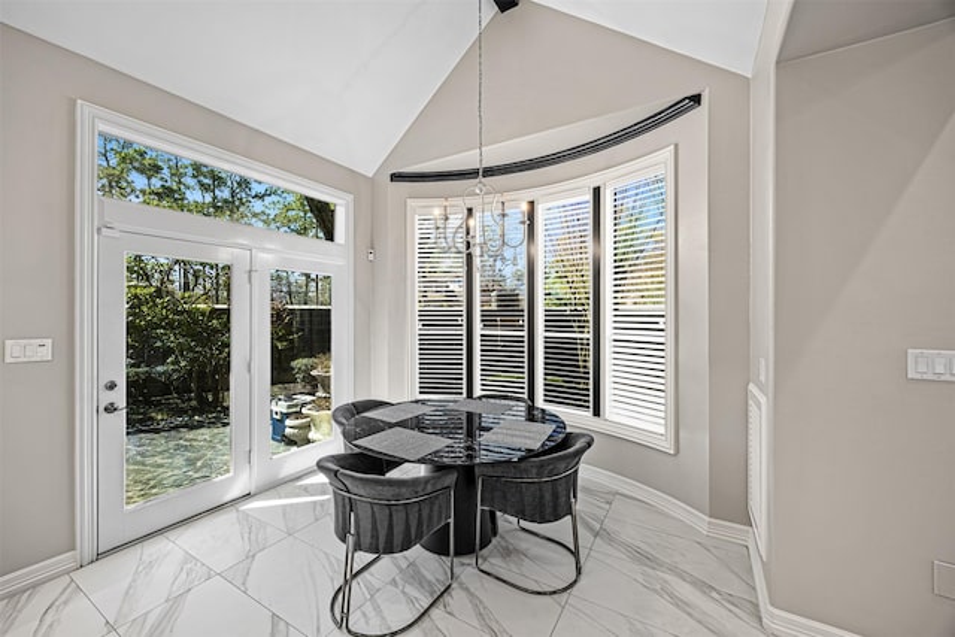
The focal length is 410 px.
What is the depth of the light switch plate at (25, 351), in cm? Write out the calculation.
Opposite edges: (4, 352), (52, 350)
True size ≈ 26.1 cm
Apparent size = √((52 - 4)² + (352 - 350)²) = 48 px
Distance = focal length · true size / apparent size = 410 · 26.1 / 48 = 222.9 cm
